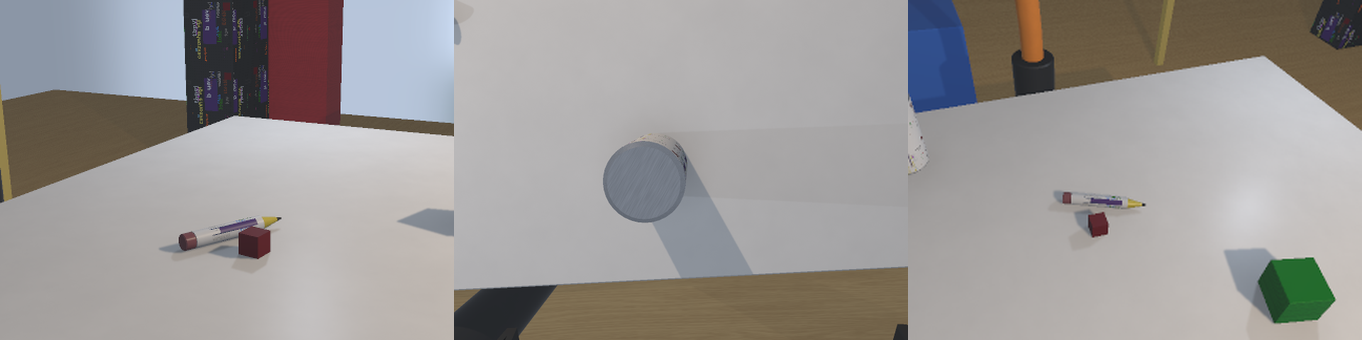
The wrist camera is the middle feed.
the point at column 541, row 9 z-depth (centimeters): 45.4
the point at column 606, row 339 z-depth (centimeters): 135.0
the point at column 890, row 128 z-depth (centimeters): 46.1
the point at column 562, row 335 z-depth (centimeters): 135.2
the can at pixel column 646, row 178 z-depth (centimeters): 35.1
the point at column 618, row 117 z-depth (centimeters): 46.7
